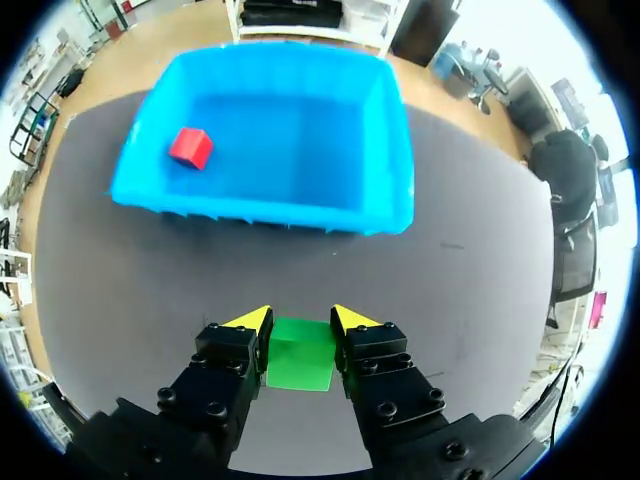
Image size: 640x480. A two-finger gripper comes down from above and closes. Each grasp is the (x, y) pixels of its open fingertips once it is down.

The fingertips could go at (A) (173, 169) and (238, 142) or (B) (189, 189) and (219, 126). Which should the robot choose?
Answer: B

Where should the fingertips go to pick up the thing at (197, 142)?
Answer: [[196, 187], [209, 125]]

